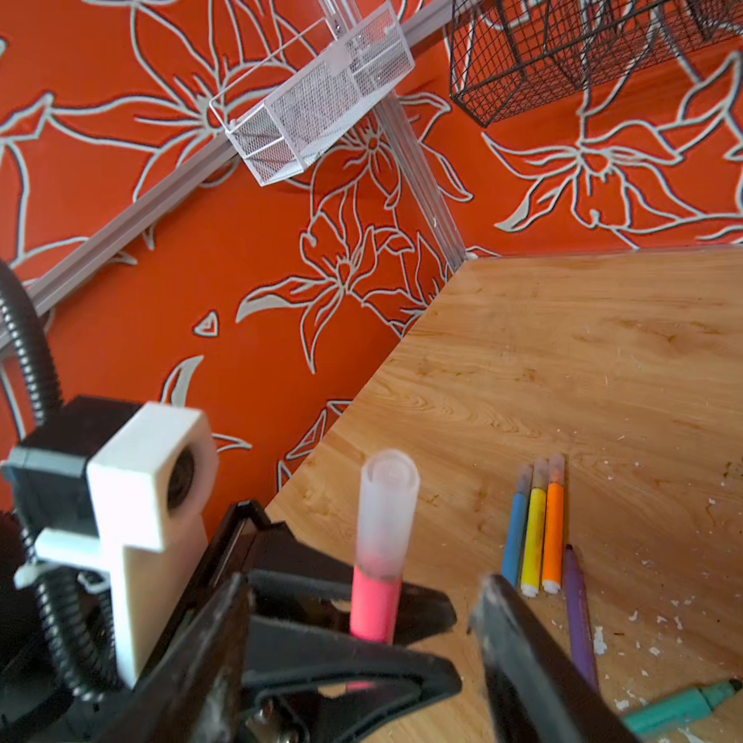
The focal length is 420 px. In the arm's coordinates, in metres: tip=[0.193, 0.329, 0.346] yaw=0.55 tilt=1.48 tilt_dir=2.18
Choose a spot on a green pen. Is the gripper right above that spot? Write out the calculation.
Green pen: pixel (685, 708)
Going straight down, the gripper lands: below the image
Gap right in the image ≈ 0.050 m
Gap up in the image ≈ 0.059 m
Image right, in the arm's axes = (cos(yaw), sin(yaw)) = (cos(0.55), sin(0.55)) = (0.853, 0.523)
Image up, in the arm's axes = (-sin(yaw), cos(yaw)) = (-0.523, 0.853)
Move = gap right × image right + gap up × image up = 0.050 × (0.853, 0.523) + 0.059 × (-0.523, 0.853) = (0.012, 0.076) m
New position = tip + move = (0.193, 0.329) + (0.012, 0.076) = (0.205, 0.405) m
Distance to move = √(0.012² + 0.076²) = 0.077 m
Lined up (within 0.02 m)? 0.077 ≥ 0.02, so no
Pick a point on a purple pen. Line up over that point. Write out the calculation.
Purple pen: pixel (578, 618)
Going straight down, the gripper lands: below the image
Gap right in the image ≈ 0.008 m
Gap up in the image ≈ 0.125 m
Image right, in the arm's axes = (cos(yaw), sin(yaw)) = (cos(0.55), sin(0.55)) = (0.853, 0.523)
Image up, in the arm's axes = (-sin(yaw), cos(yaw)) = (-0.523, 0.853)
Move = gap right × image right + gap up × image up = 0.008 × (0.853, 0.523) + 0.125 × (-0.523, 0.853) = (-0.059, 0.111) m
New position = tip + move = (0.193, 0.329) + (-0.059, 0.111) = (0.134, 0.440) m
Distance to move = √((-0.059)² + 0.111²) = 0.126 m
Lined up before the move (within 0.02 m)? 0.126 ≥ 0.02, so no
